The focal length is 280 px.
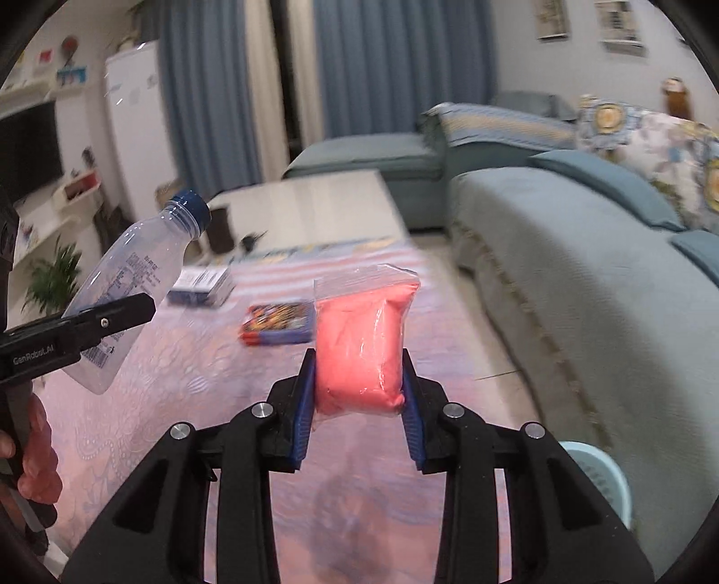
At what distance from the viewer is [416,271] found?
0.41 meters

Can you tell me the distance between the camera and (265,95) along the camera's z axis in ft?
5.76

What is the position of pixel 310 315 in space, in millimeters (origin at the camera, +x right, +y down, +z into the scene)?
(-60, 29, 334)

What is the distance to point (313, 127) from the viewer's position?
1.98 meters

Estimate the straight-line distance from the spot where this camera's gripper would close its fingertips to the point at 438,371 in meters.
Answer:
0.16

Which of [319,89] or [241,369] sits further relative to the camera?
[319,89]

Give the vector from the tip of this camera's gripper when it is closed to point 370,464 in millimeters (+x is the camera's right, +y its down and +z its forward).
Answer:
(8, 104, 65)

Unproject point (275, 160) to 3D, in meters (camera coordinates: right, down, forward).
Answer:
(-0.708, -1.108, 2.092)

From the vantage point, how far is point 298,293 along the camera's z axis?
1.306 ft

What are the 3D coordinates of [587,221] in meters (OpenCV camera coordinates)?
(0.535, -0.164, 0.472)

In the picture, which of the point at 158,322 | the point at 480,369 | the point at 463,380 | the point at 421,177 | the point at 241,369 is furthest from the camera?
the point at 421,177

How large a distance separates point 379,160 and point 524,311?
0.88 metres

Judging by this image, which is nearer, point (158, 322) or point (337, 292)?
point (337, 292)

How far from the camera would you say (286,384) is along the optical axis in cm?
8.5

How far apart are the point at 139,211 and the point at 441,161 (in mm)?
2252

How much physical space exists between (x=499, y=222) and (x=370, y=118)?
1.76 meters

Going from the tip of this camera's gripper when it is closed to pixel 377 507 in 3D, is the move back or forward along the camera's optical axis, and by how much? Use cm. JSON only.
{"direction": "forward", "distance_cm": 3.3}

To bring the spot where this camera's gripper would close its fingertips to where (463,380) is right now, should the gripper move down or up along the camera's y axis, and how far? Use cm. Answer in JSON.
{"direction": "down", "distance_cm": 5.1}

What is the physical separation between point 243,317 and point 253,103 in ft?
7.33

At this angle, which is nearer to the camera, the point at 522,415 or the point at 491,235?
the point at 522,415

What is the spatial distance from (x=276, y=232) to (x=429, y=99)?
204.2 centimetres

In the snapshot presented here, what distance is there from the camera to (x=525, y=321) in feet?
2.03

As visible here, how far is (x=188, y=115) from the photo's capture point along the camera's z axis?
174.3 centimetres

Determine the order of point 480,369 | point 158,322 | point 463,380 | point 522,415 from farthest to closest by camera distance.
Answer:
point 480,369 > point 522,415 > point 158,322 > point 463,380

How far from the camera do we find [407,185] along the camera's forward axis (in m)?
1.19

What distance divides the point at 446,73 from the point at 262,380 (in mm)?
2491

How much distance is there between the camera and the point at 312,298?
0.38 metres
